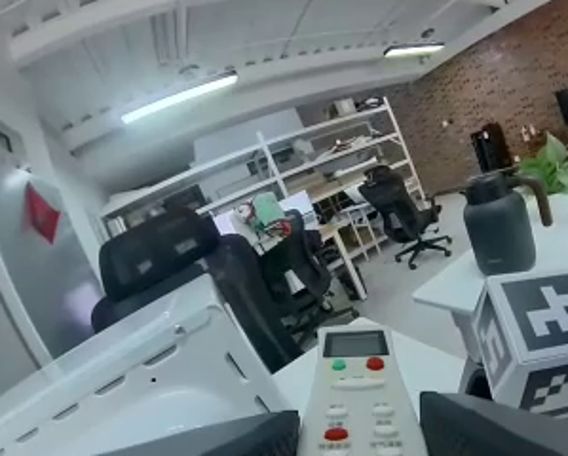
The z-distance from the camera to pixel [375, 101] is 12.6 feet.
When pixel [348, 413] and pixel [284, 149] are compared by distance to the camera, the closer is pixel [348, 413].
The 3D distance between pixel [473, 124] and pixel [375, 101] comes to 6.4 feet.
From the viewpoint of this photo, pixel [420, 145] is 17.2 feet away.
